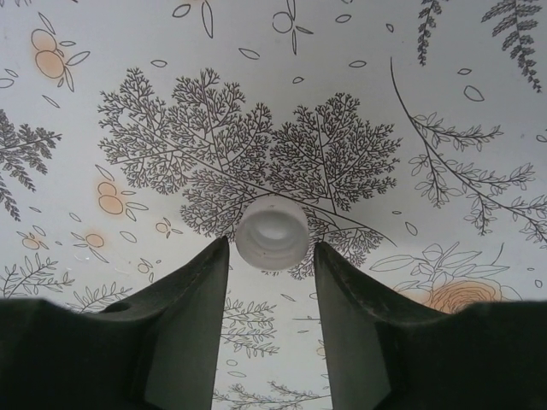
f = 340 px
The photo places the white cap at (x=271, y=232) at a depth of 14.6 cm.
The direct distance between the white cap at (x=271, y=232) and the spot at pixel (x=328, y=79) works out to 6.6 cm.
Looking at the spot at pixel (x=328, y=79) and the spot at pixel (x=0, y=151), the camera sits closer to the spot at pixel (x=328, y=79).
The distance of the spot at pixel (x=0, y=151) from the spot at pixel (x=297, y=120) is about 12.7 cm.
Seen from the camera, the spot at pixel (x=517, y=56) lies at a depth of 11.4 cm.
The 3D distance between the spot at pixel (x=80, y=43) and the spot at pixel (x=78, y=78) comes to 1.3 cm.
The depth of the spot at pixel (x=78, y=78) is 12.5 cm.
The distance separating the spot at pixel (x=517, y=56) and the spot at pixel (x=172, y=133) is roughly 12.8 cm.
